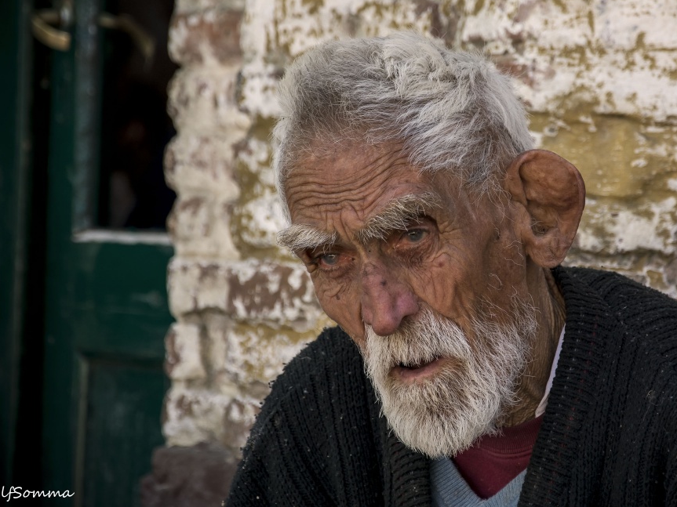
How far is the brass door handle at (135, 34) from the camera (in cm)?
359.4
